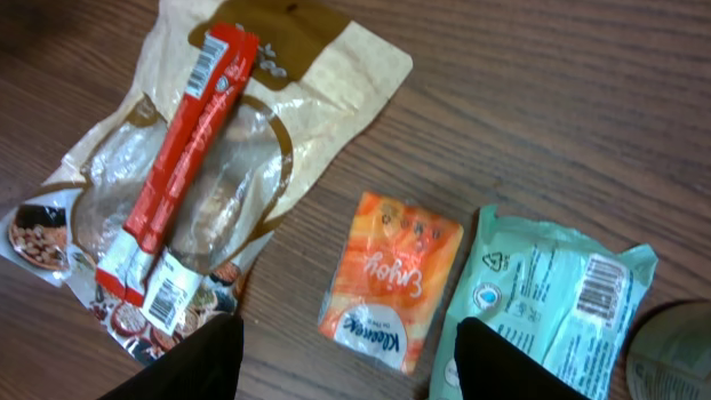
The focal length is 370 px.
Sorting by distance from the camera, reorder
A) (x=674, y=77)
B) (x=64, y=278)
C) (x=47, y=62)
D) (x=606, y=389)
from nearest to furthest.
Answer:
(x=606, y=389) < (x=674, y=77) < (x=64, y=278) < (x=47, y=62)

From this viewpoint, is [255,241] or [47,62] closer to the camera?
[255,241]

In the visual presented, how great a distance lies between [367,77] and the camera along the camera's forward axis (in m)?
0.200

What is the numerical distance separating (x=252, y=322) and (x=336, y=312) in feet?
0.213

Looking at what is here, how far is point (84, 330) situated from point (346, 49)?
9.74 inches

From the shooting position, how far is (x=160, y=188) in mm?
193

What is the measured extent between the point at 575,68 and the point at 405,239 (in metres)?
0.123

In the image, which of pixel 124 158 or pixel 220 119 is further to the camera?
pixel 124 158

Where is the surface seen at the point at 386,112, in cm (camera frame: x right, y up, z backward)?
(1.7, 4.9, -20.7)

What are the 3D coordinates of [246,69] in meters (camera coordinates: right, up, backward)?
(-0.056, 0.067, -0.188)

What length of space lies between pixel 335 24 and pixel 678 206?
19.6cm

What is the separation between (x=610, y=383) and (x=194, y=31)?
0.919ft

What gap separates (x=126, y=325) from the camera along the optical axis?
8.06 inches

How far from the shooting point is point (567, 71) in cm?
18.8

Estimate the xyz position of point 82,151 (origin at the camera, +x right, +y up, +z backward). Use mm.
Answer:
(-167, 30, -223)

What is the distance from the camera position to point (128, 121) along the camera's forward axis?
0.226m

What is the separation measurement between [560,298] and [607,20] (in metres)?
0.140

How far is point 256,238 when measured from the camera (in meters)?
0.209

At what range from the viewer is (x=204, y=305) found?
200 millimetres

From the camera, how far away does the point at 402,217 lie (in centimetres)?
17.8

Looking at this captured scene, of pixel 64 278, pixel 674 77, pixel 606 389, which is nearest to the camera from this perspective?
pixel 606 389

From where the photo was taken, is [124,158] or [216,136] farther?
[124,158]

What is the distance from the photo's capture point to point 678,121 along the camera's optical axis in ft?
0.579
